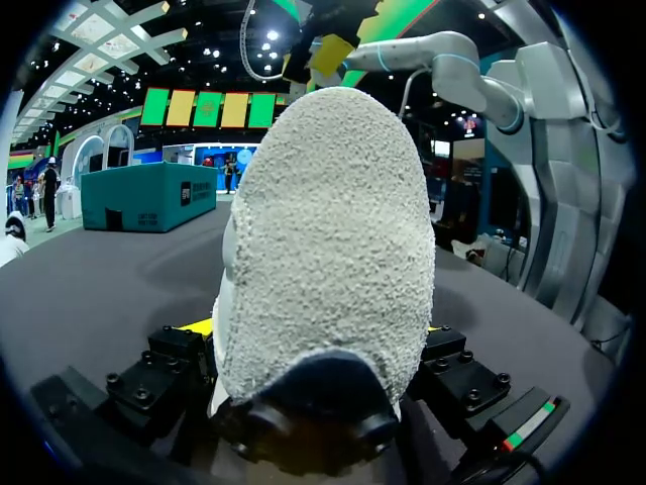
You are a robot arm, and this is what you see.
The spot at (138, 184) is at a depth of 30.6 cm.
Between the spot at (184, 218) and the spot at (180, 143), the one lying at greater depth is the spot at (180, 143).
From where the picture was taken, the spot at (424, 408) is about 8.0 cm away.
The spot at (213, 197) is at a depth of 64.1 cm.
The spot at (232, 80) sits 424.3 cm from the camera.
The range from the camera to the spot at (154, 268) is 20.9 cm.
